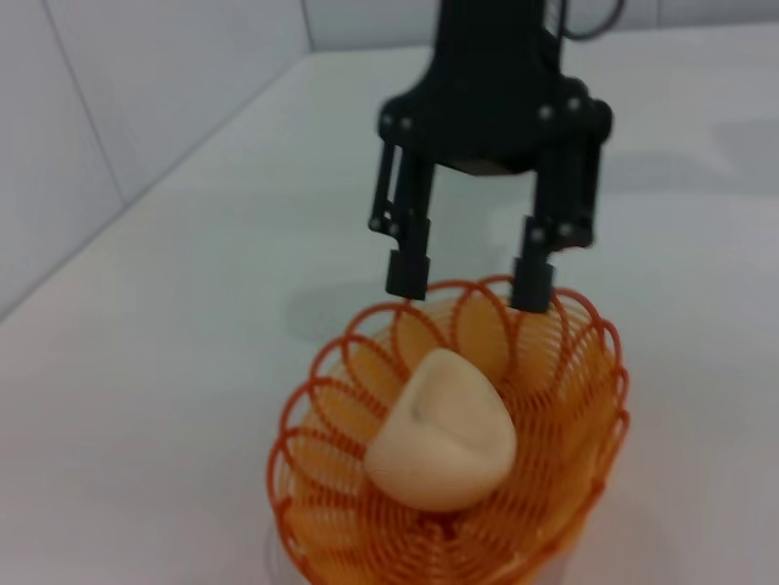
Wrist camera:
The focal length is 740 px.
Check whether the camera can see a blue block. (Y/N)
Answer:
N
What's the pastry's width in cm? Digits only.
Answer:
5
